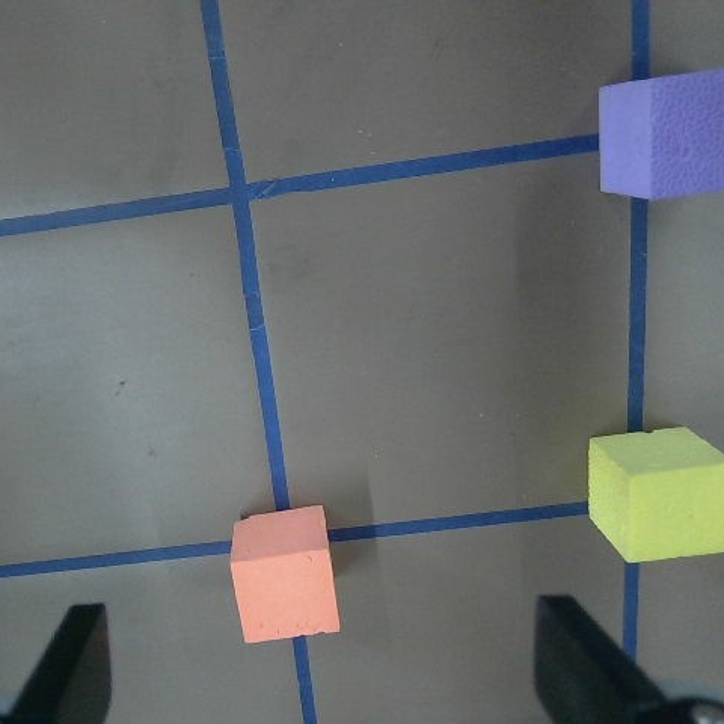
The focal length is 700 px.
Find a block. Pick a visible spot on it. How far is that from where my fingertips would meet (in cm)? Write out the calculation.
Where the fingertips would meet: at (318, 619), depth ≈ 16.0 cm
Block: at (659, 486), depth ≈ 41.1 cm
Ahead = object depth - fingertip depth = 41.1 - 16.0 = 25.1 cm
Right of the fingertips ≈ 21.8 cm
Down from the fingertips ≈ 1.6 cm
Total distance = √(ahead² + right² + down²) = √(25.1² + 21.8² + 1.6²) = 33.3 cm
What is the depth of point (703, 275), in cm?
43.3
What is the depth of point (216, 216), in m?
0.43
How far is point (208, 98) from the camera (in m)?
0.41
